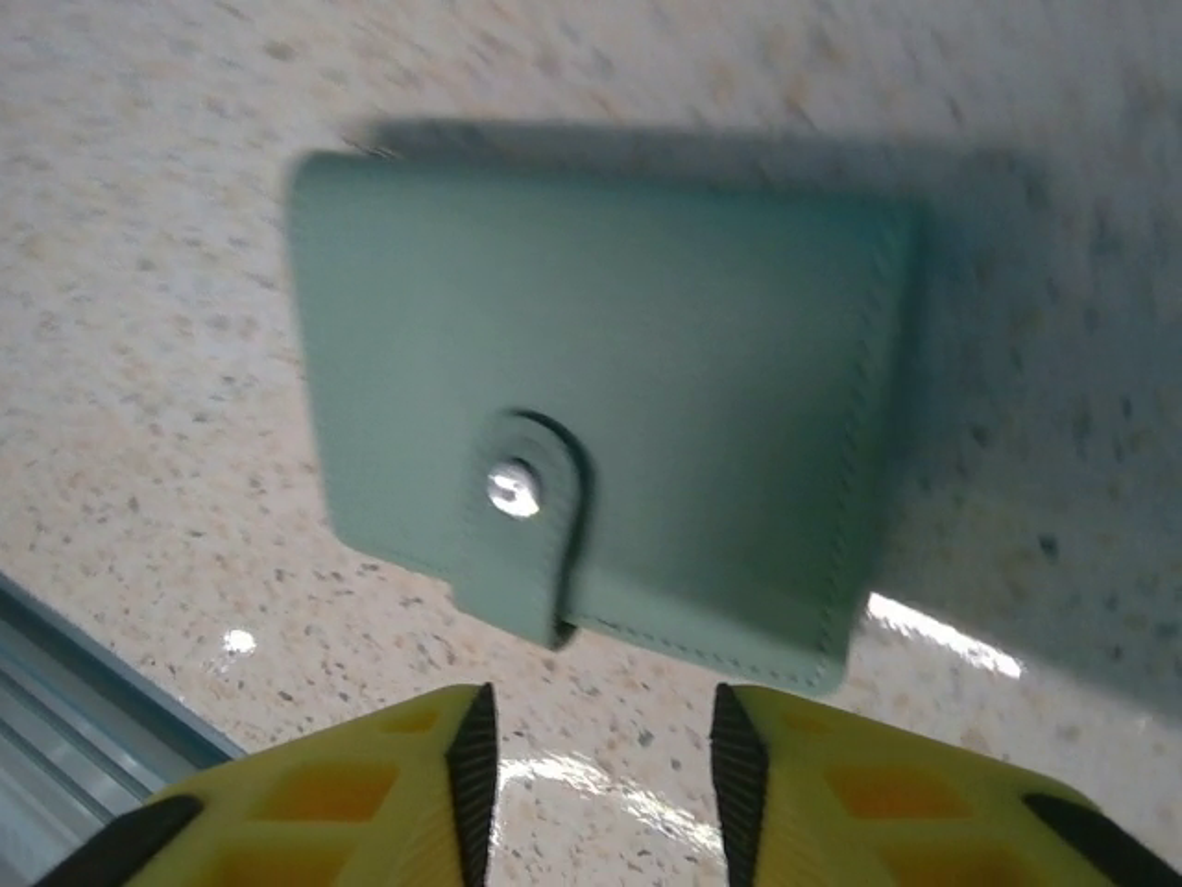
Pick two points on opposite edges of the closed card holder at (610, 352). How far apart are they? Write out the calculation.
True size ~ 7.7 cm
Opposite edges: (558, 648), (605, 182)
Size in the image = sqrt((605 - 558)**2 + (648 - 182)**2) = 468 px
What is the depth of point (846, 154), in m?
0.099
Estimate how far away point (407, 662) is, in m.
0.169
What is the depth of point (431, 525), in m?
0.133
